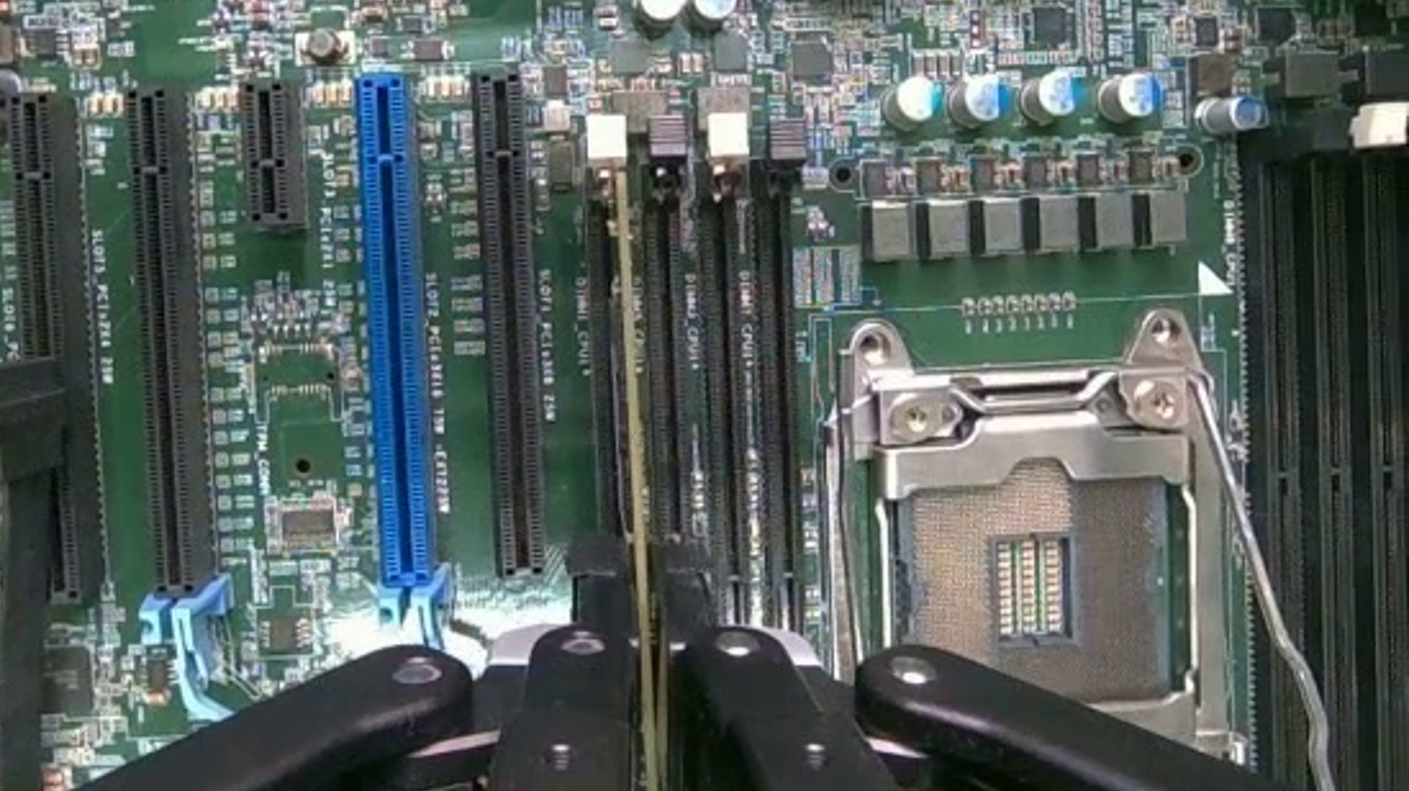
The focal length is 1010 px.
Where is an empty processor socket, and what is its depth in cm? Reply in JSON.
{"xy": [1040, 573], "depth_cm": 19.0}
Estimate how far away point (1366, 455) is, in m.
0.192
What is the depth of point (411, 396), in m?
0.178
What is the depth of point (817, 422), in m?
0.190
